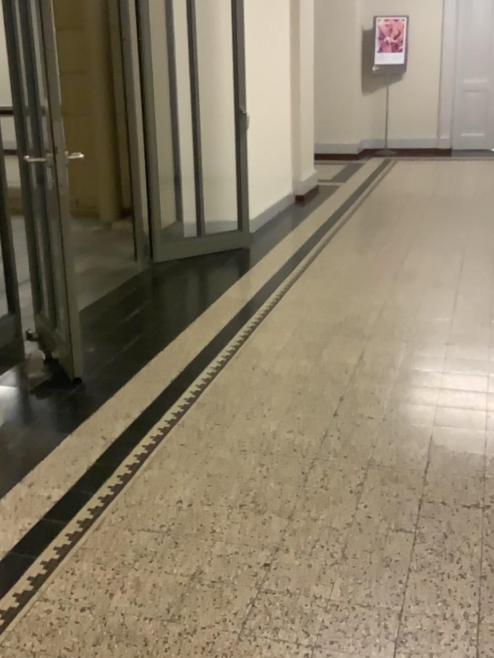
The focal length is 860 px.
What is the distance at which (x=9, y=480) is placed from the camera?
10.2 feet

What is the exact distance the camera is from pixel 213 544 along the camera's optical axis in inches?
107

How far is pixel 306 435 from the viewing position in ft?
11.2

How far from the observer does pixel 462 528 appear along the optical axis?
2.76 meters

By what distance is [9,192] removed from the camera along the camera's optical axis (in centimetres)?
438

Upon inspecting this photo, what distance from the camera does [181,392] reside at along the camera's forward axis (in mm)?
3885

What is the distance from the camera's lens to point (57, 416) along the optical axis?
367 centimetres

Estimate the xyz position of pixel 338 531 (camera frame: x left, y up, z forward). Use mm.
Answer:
(-289, -642, 2755)

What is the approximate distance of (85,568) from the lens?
2.60 metres

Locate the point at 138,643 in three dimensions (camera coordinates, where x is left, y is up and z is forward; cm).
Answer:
(28, -82, 227)

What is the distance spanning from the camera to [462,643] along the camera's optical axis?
2.25 metres

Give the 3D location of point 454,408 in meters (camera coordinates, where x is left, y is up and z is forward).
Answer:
(-0.87, -0.33, 3.64)

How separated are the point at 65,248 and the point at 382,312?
1.92 m
